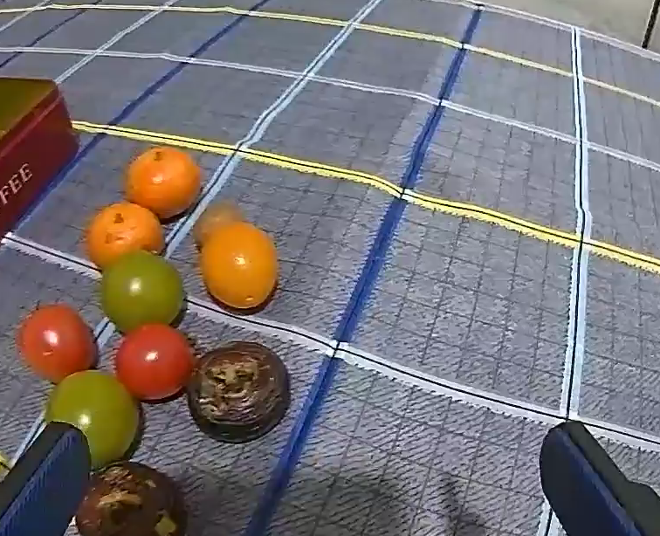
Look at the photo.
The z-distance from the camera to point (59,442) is 9.3cm.
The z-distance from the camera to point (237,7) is 48.8cm.
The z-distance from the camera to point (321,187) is 29.7cm.
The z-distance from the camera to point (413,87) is 37.6cm.
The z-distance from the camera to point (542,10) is 76.5cm.
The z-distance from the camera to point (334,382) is 21.6cm.
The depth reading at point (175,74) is 39.3cm.
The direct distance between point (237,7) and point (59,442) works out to 49.5cm.
